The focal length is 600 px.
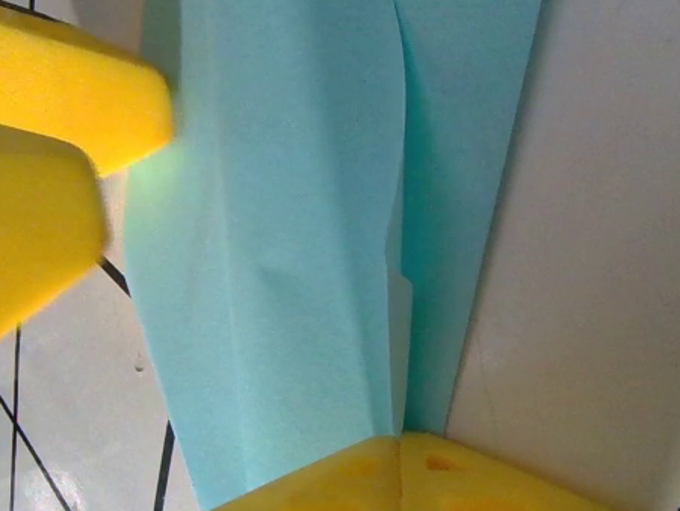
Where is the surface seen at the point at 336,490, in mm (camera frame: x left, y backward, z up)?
(0, -73, -29)

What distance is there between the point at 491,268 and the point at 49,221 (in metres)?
0.054

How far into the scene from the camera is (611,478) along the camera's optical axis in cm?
7.1

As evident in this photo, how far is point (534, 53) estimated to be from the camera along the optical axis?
0.234 feet

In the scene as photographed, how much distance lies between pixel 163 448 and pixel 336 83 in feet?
0.351

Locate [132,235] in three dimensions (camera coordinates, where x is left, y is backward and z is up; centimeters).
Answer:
(5.0, -14.9, 0.5)

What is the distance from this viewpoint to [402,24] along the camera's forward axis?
0.084 meters

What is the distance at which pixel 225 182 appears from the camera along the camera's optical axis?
4.53 inches

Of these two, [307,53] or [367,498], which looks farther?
[307,53]

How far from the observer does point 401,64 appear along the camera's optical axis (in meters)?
0.084

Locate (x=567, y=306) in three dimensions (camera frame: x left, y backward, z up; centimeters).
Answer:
(-2.8, -7.3, -0.6)

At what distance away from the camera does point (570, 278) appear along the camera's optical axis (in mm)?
72

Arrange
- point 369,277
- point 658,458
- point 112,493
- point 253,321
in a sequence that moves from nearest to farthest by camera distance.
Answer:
1. point 658,458
2. point 369,277
3. point 253,321
4. point 112,493

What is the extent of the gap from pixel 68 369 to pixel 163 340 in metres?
0.067

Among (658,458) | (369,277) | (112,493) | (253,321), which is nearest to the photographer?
(658,458)

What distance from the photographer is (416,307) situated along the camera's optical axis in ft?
0.292

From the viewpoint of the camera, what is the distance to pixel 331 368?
0.335ft

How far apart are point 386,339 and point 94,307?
0.111m

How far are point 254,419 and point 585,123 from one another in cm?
8.3

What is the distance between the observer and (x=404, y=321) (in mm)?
90

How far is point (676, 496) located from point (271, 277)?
0.231 feet

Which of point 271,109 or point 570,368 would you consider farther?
point 271,109

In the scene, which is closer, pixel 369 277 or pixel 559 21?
pixel 559 21
